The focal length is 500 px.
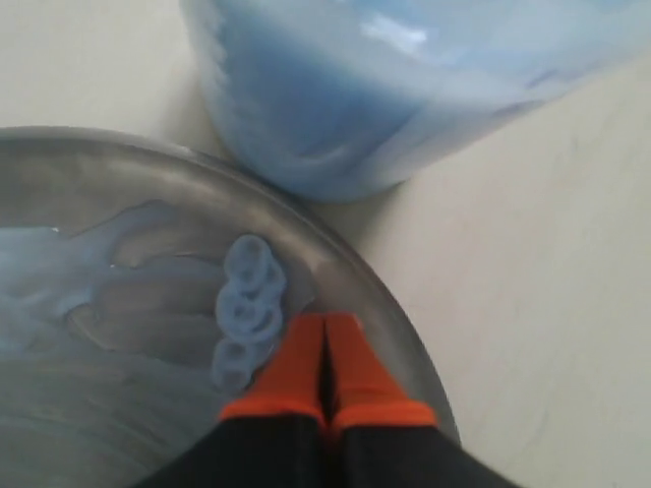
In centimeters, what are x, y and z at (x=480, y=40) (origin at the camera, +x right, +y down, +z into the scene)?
(6.2, -7.2, 20.0)

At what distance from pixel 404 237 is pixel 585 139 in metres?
0.085

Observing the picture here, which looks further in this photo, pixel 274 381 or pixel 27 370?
pixel 27 370

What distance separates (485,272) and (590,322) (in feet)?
0.150

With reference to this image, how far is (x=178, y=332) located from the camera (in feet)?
0.562

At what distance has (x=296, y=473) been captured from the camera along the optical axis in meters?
0.060

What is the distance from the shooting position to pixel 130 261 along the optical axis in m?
0.171

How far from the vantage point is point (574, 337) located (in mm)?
192

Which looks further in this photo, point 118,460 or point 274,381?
point 118,460

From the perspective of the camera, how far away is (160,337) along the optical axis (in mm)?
170

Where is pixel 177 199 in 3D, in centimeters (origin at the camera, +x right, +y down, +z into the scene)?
(-5.1, -0.7, 17.4)

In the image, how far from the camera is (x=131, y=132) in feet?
0.579

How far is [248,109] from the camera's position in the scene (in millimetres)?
123

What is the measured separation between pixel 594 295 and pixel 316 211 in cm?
11.3

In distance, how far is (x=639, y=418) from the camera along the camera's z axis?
0.193 meters

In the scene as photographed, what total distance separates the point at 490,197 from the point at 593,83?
2.59 inches

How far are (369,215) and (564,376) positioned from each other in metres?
0.095

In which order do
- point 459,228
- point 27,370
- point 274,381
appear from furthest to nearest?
point 459,228 → point 27,370 → point 274,381

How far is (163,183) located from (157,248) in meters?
0.022

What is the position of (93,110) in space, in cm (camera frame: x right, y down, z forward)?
(-8.1, -3.9, 17.6)

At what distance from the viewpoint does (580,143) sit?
20.1 centimetres

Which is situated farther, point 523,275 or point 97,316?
point 523,275

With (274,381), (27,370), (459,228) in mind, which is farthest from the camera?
(459,228)
